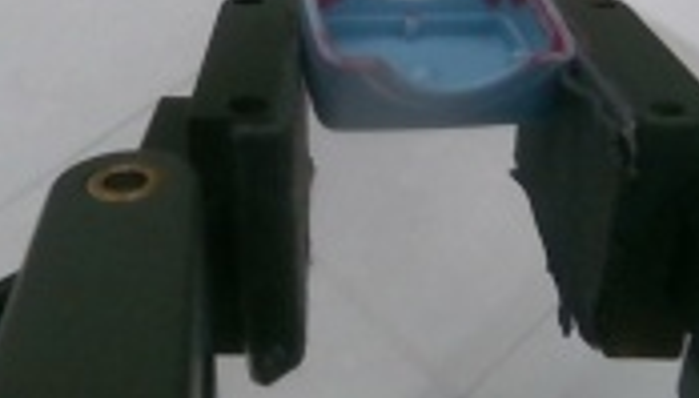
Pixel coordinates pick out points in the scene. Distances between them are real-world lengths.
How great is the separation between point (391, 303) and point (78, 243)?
10.1 centimetres

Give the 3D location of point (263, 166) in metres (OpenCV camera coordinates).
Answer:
(-0.008, -0.003, 0.078)

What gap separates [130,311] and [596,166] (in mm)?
45

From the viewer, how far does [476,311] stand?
0.535 ft

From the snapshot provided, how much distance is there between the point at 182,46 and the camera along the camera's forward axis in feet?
0.66

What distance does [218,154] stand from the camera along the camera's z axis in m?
0.08

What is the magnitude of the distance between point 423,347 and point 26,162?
9.3cm

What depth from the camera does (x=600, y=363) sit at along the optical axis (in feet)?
0.51

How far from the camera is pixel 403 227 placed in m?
0.17

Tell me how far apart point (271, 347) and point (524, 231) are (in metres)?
0.09

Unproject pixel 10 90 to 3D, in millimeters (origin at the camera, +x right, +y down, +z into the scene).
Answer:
(-77, -25, 197)

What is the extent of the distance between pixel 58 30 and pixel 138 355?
16.5 cm

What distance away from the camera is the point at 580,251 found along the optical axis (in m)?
0.09

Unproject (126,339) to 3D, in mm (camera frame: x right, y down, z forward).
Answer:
(-15, 10, 61)

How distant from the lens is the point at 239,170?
0.257 feet

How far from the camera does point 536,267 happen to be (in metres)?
0.17

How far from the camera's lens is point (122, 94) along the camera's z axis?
195mm
